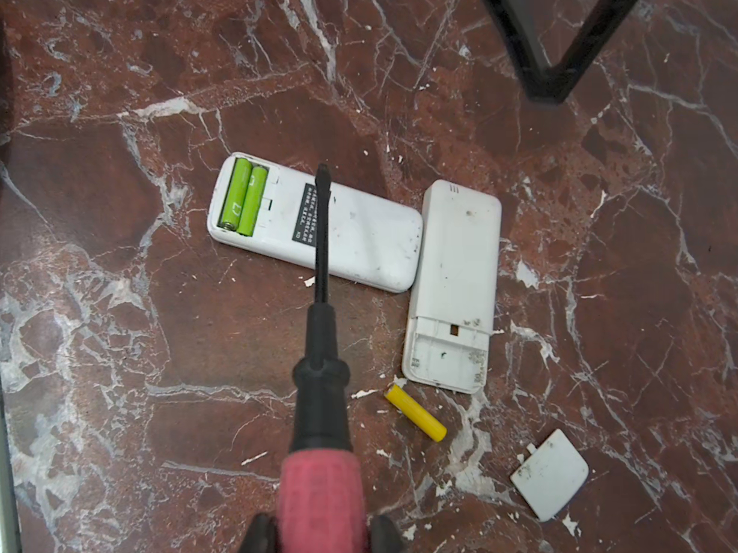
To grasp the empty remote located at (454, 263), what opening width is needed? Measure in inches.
Maybe 2.2 inches.
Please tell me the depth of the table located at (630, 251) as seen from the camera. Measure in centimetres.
I'd estimate 31.7 centimetres.
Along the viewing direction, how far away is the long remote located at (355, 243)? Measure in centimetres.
Somewhere near 25.5 centimetres.
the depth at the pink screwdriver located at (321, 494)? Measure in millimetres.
It's 84 millimetres away.
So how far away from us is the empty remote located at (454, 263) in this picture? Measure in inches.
It's about 10.4 inches away.
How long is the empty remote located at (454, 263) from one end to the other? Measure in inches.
Approximately 5.0 inches.
